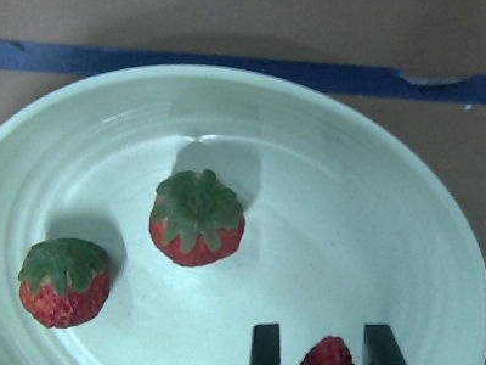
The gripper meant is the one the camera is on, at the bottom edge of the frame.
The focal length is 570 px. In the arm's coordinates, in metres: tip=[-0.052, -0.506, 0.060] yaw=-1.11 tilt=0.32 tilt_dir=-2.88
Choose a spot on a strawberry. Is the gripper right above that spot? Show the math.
Strawberry: at (63, 278)
Where the gripper would land: (324, 356)
Error right in the image ≈ -0.090 m
Error up in the image ≈ 0.000 m
Image right, in the arm's axes = (cos(yaw), sin(yaw)) = (cos(-1.11), sin(-1.11)) = (0.445, -0.896)
Image up, in the arm's axes = (-sin(yaw), cos(yaw)) = (0.896, 0.445)
Move = error right × image right + error up × image up = -0.090 × (0.445, -0.896) + 0.000 × (0.896, 0.445) = (-0.040, 0.081) m
Target = tip + move = (-0.052, -0.506) + (-0.040, 0.081) = (-0.092, -0.425) m
Distance to move = √((-0.040)² + 0.081²) = 0.090 m
Lined up (within 0.02 m)? 0.090 ≥ 0.02, so no
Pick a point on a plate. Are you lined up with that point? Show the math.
Plate: at (359, 239)
Where the gripper would land: (324, 356)
Error right in the image ≈ 0.011 m
Error up in the image ≈ 0.005 m
Image right, in the arm's axes = (cos(yaw), sin(yaw)) = (cos(-1.11), sin(-1.11)) = (0.445, -0.896)
Image up, in the arm's axes = (-sin(yaw), cos(yaw)) = (0.896, 0.445)
Move = error right × image right + error up × image up = 0.011 × (0.445, -0.896) + 0.005 × (0.896, 0.445) = (0.009, -0.008) m
Target = tip + move = (-0.052, -0.506) + (0.009, -0.008) = (-0.043, -0.514) m
Distance to move = √(0.009² + (-0.008)²) = 0.012 m
Lined up (within 0.02 m)? 0.012 < 0.02, so yes
